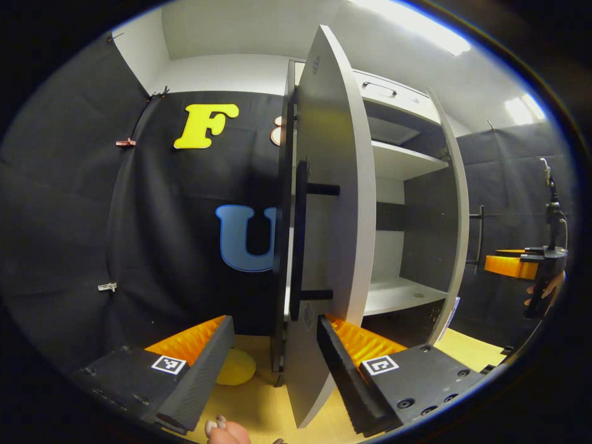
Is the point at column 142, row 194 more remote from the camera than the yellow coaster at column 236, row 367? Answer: Yes
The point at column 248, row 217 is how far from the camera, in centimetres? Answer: 81.4 centimetres
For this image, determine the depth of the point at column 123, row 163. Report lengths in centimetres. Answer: 56.4 centimetres
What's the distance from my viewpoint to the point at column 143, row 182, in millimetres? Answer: 646 millimetres
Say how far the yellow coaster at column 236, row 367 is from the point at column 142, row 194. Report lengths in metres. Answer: 0.824 metres
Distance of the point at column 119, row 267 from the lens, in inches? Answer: 21.9 inches
